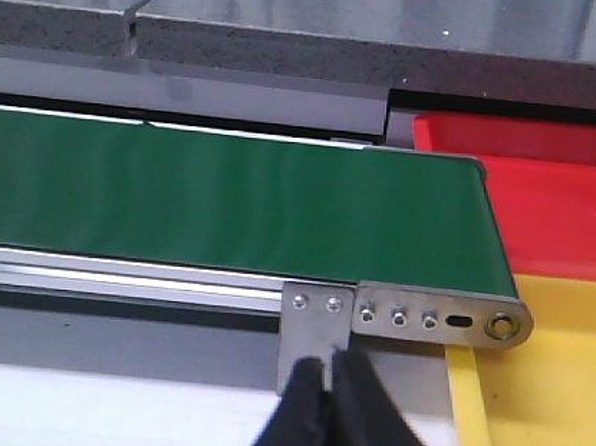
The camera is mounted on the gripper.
**depth check: pixel (142,291) vs pixel (500,154), which is farther**
Pixel (500,154).

**Say which is more distant from the camera: pixel (264,435) or pixel (563,78).**
Pixel (563,78).

**How far into the scene is pixel (550,313), counting from the camera?**
40.9 cm.

